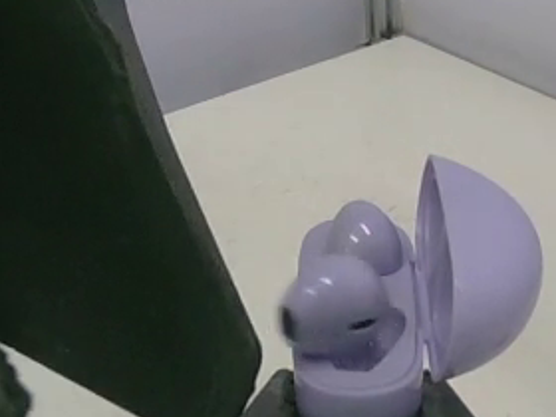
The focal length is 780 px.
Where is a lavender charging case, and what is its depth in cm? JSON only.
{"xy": [455, 300], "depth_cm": 10.6}
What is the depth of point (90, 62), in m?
0.11
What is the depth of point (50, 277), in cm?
11.3
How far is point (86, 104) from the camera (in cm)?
10.8
